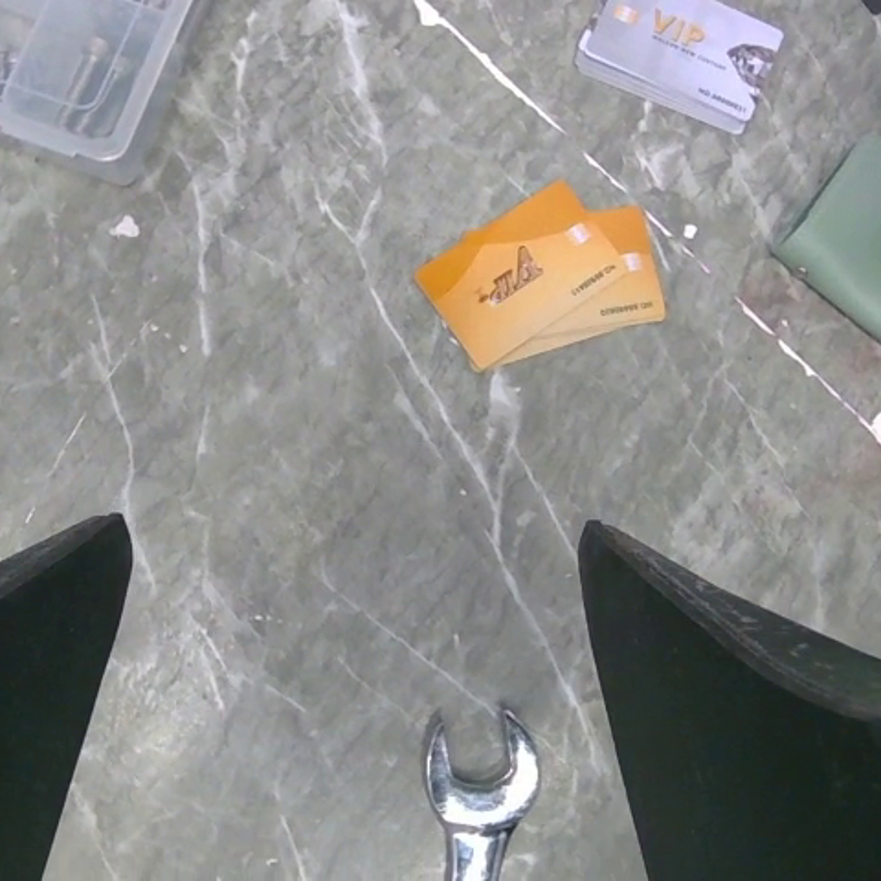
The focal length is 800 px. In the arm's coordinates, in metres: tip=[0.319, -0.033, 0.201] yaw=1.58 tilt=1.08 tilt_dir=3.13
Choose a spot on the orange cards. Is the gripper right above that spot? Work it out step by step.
Orange cards: pixel (544, 276)
Spot straight below the gripper: (354, 571)
Offset right in the picture ≈ 0.084 m
Offset up in the picture ≈ 0.132 m
Picture right, in the arm's axes = (cos(yaw), sin(yaw)) = (cos(1.58), sin(1.58)) = (-0.009, 1.000)
Picture up, in the arm's axes = (-sin(yaw), cos(yaw)) = (-1.000, -0.009)
Move = offset right · picture right + offset up · picture up = 0.084 · (-0.009, 1.000) + 0.132 · (-1.000, -0.009) = (-0.133, 0.083) m
Goal = tip + move = (0.319, -0.033) + (-0.133, 0.083) = (0.186, 0.050) m
Distance to move = √((-0.133)² + 0.083²) = 0.157 m
Lined up (within 0.02 m)? 0.157 ≥ 0.02, so no
